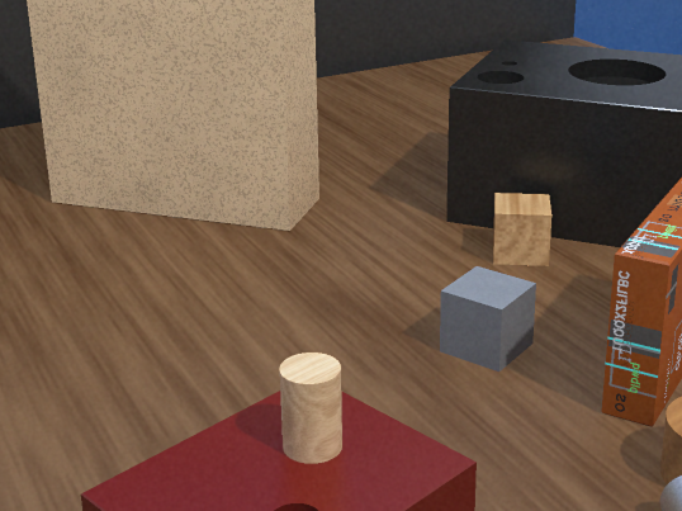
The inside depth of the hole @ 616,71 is 1.0 cm.
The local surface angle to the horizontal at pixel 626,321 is 90 deg.
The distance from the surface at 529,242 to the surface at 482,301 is 10.0 cm.
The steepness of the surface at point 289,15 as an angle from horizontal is 90 deg.
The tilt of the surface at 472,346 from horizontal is 90 deg.
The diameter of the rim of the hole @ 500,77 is 2.4 cm.
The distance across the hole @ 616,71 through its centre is 5.0 cm.
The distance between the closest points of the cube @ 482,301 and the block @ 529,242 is 6.3 cm.
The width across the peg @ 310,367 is 1.8 cm.
